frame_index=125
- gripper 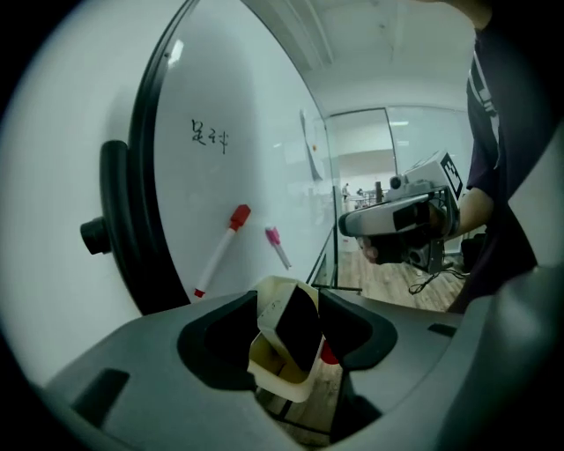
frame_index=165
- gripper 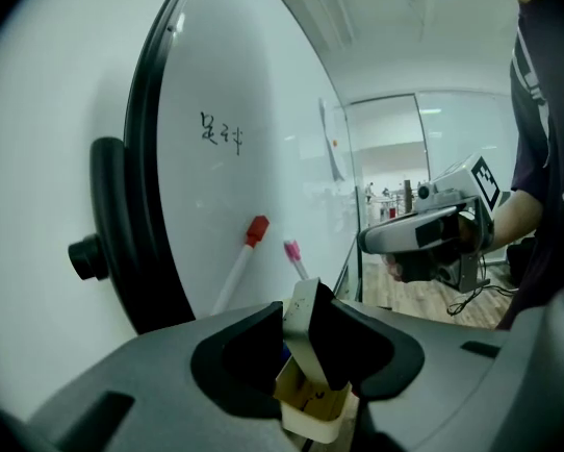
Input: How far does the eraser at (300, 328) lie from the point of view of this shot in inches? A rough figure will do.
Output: 3
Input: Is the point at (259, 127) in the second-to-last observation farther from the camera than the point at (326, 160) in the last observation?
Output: No.
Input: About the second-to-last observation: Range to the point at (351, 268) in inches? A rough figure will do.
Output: 84
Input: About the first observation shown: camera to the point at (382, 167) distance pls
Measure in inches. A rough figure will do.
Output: 114
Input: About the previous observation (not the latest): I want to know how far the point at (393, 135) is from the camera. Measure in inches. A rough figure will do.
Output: 68
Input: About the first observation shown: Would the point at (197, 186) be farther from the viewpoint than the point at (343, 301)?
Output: Yes.
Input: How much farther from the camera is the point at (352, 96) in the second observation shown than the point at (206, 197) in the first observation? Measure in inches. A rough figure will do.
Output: 59
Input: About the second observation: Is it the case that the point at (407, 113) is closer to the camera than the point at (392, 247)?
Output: No.
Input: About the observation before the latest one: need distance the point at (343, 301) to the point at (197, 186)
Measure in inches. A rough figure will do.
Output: 6
